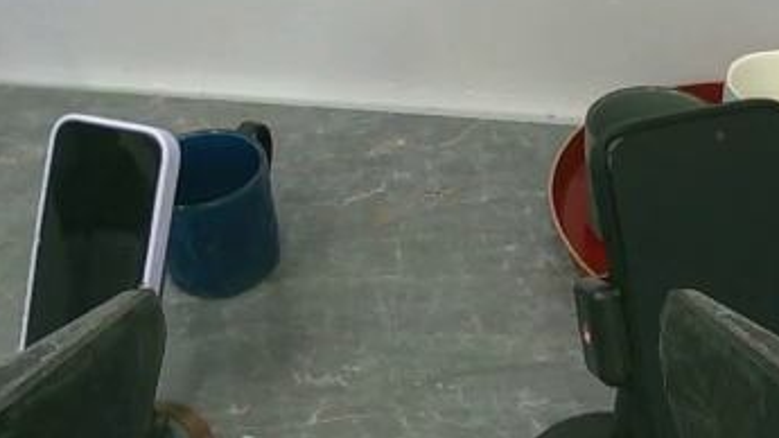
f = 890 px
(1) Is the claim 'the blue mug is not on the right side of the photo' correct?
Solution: yes
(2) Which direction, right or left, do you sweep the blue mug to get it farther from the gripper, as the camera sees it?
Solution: left
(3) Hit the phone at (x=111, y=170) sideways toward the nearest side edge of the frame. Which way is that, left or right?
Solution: left
